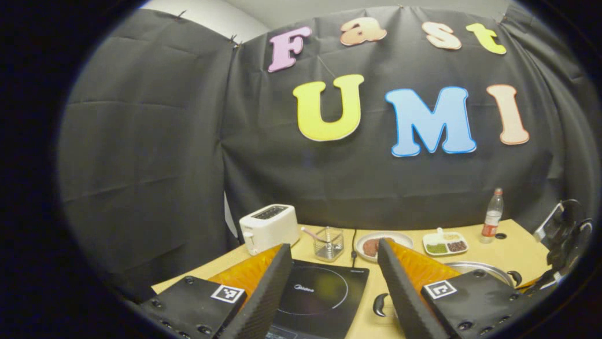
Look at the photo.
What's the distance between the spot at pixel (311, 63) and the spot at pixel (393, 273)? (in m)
About 1.045 m
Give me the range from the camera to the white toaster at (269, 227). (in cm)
About 61.8 cm
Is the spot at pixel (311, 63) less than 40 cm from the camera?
Nope
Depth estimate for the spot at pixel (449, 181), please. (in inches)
About 22.9 in
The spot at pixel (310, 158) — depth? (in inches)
About 34.6 in
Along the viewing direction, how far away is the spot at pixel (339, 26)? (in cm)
About 75.6 cm
